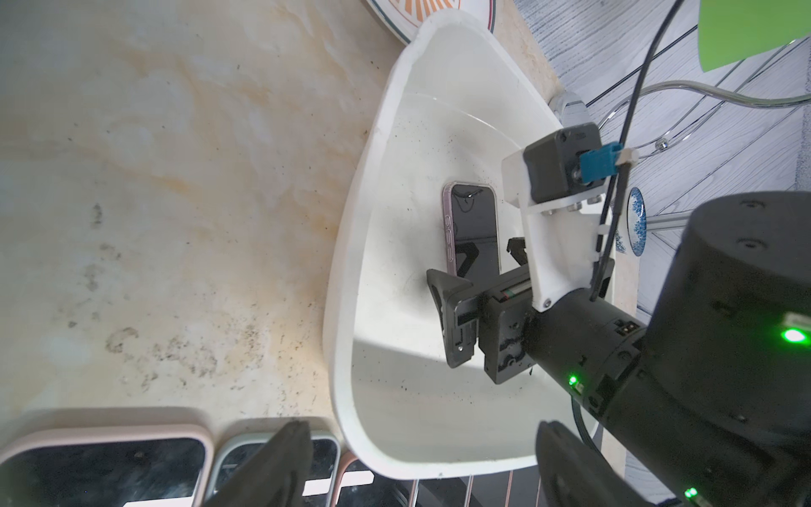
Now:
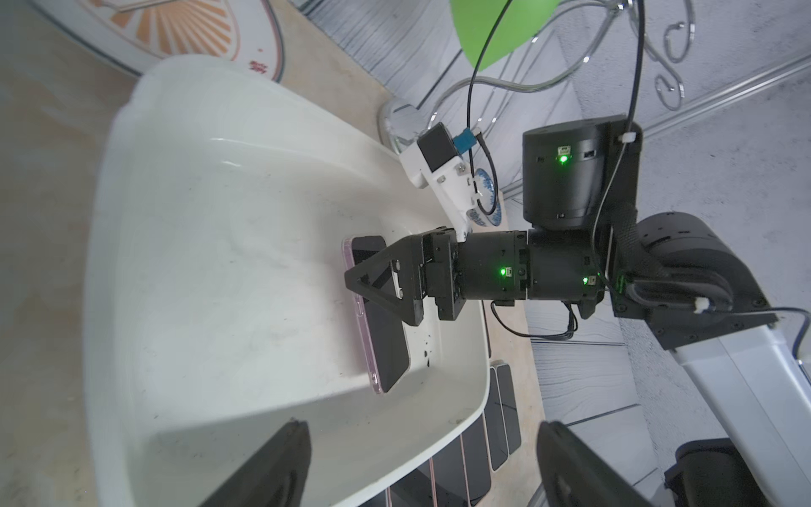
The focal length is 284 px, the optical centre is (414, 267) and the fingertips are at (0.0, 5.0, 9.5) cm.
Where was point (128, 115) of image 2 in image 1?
[409, 52]
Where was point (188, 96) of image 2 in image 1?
[439, 48]
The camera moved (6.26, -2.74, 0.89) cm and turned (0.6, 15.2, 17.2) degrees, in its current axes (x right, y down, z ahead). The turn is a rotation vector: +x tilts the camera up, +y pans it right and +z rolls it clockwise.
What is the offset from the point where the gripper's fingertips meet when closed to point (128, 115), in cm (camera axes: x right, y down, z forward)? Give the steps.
In image 1: (409, 52)
Lens distortion: small
With the camera's turn undone = (409, 52) rotated by (-0.6, -15.2, -17.2) degrees = (264, 65)
Shift in x = 264 - 128 = 136 px
Pixels from centre = 264 - 414 = -150 px
Depth = (focal length × move right - pixels from centre × move ahead) / shift = (284 × 6.26 - (-150) × 0.89) / 136 = (1777.84 - (-133.5)) / 136 = 1911.34 / 136 = 14.1 cm
Right of the camera ≈ -14.2 cm
Down from the camera ≈ -7.0 cm
Offset = (right, down, depth) - fingertips = (-14.2, -7.0, 14.1) - (0.0, 5.0, 9.5) = (-14.2, -12.0, 4.6) cm
Between the fingers? no
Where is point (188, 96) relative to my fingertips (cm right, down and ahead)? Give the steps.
In image 1: (439, 48)
Lens distortion: small
With the camera's turn undone = (439, 48) rotated by (-0.6, -15.2, -17.2) degrees = (296, 57)
Shift in x = 296 - 188 = 108 px
Pixels from centre = 296 - 414 = -118 px
Depth = (focal length × move right - pixels from centre × move ahead) / shift = (284 × 6.26 - (-118) × 0.89) / 108 = (1777.84 - (-105.02)) / 108 = 1882.86 / 108 = 17.4 cm
Right of the camera ≈ -13.9 cm
Down from the camera ≈ -9.8 cm
Offset = (right, down, depth) - fingertips = (-13.9, -9.8, 17.4) - (0.0, 5.0, 9.5) = (-13.9, -14.8, 7.9) cm
Between the fingers? no
